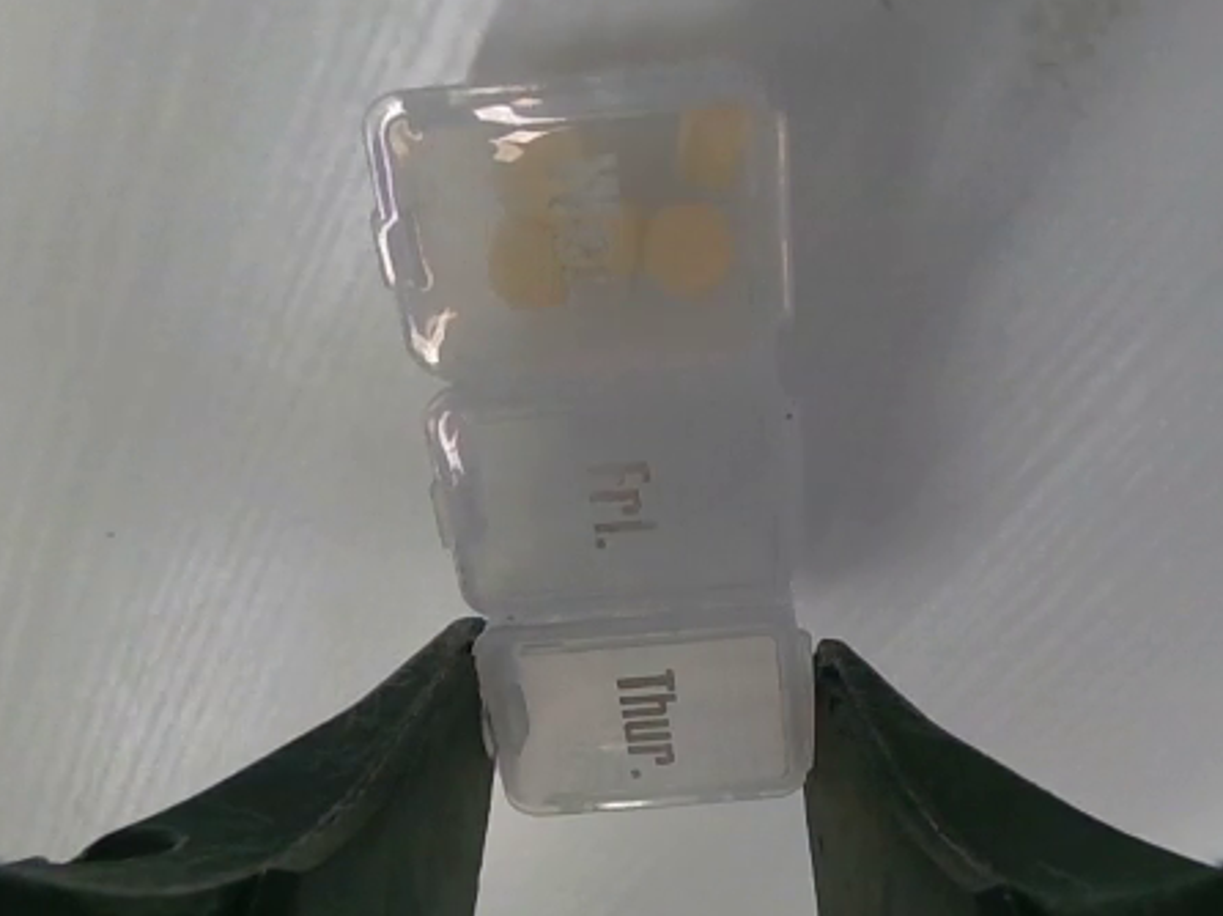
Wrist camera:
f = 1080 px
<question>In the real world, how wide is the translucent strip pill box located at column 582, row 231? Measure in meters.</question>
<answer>0.04</answer>
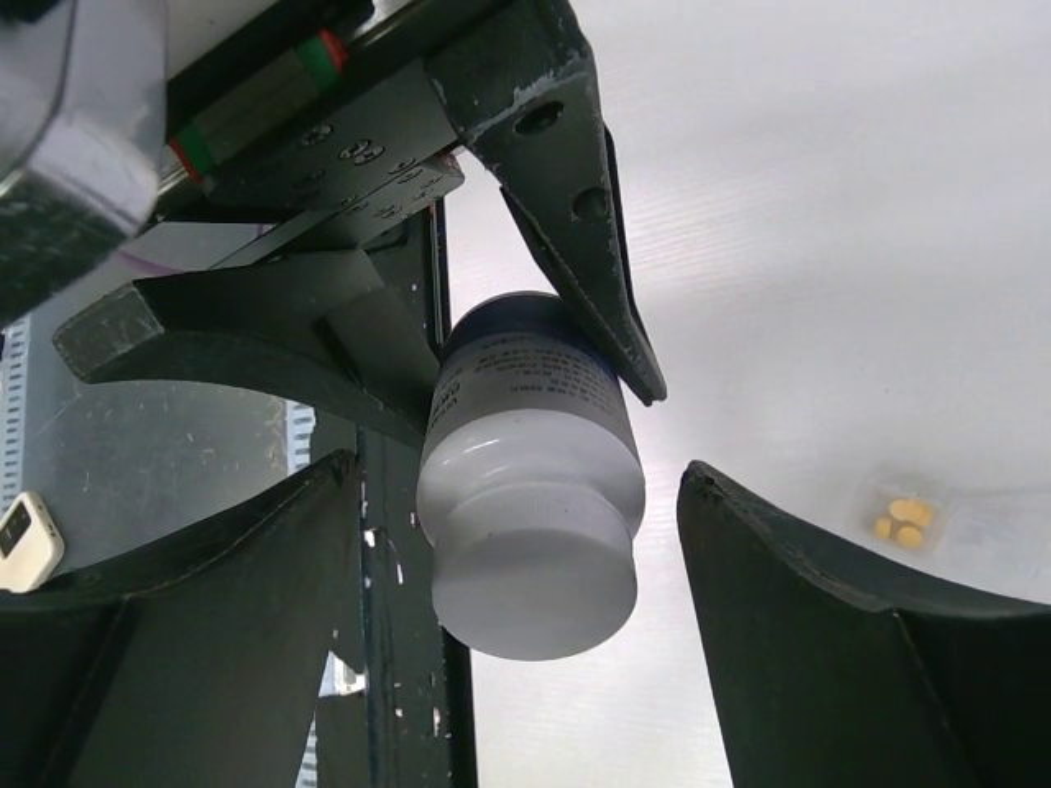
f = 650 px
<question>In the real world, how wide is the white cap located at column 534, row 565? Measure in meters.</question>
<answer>0.04</answer>
